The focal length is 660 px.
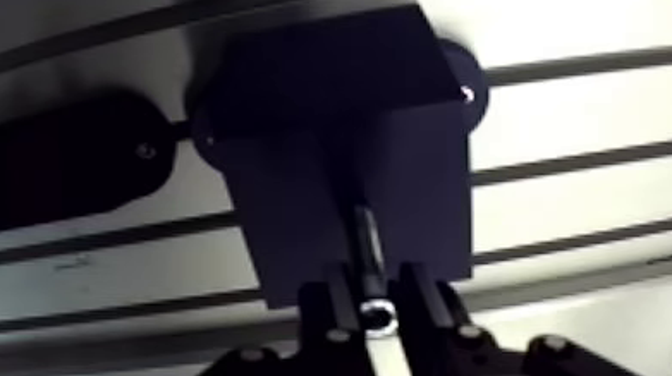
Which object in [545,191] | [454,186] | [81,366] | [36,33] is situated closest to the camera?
[454,186]

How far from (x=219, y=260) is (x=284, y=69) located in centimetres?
12.6

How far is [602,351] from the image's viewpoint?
36.0cm

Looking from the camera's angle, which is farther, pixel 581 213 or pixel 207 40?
pixel 581 213

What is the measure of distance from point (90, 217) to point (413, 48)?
0.559 feet

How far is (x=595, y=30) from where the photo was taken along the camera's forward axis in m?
0.25

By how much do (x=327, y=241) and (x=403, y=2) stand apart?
94mm

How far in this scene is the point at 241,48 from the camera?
23.3cm

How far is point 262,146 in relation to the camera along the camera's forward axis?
192mm

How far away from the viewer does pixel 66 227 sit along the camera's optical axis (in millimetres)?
292

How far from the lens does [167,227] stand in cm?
30.2

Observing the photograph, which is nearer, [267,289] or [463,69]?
[267,289]

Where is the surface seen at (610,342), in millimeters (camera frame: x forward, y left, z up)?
(355, -163, -87)

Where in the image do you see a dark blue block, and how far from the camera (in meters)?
(346, 148), 0.194 meters

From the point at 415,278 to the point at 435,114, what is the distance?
5.0 centimetres

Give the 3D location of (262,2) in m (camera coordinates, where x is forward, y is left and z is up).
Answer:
(0.240, 0.027, 0.070)

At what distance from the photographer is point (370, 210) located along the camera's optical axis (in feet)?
0.67

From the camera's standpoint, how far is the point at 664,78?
26.5 cm
